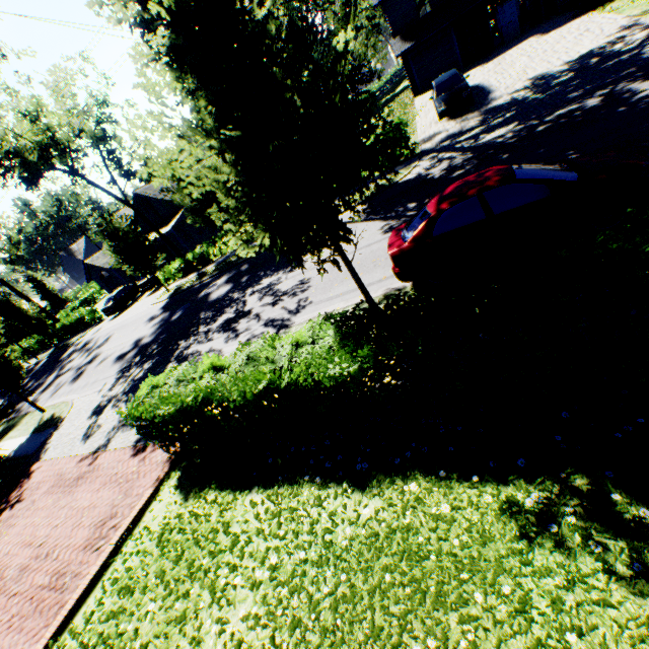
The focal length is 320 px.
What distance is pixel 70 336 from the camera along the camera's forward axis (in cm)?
3397

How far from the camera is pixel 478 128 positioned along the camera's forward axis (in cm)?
1521

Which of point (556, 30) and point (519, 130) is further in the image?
point (556, 30)

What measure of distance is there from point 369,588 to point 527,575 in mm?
1545

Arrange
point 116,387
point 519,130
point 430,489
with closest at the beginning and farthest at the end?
1. point 430,489
2. point 519,130
3. point 116,387

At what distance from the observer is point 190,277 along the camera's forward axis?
24.6 metres

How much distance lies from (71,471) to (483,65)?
31.4 meters

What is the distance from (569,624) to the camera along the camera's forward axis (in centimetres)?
261

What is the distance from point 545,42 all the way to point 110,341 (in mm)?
32804

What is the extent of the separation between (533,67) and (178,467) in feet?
78.5

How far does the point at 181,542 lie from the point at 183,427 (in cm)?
206

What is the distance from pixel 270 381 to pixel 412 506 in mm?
2557

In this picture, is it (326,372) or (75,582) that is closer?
(326,372)

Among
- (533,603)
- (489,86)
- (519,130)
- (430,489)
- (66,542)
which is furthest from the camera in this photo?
(489,86)

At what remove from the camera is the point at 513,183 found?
19.8 feet

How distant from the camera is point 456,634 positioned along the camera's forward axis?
2.89 m

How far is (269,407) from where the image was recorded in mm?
5531

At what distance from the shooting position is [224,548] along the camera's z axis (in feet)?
16.0

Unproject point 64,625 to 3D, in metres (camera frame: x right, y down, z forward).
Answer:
(-4.21, 4.87, 5.25)

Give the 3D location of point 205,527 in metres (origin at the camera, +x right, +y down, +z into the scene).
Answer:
(-1.96, 3.35, 5.34)

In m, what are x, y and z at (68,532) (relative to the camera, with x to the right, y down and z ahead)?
(-5.81, 4.73, 7.36)

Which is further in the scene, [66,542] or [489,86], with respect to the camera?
[489,86]

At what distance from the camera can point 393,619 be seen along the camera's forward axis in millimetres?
3188
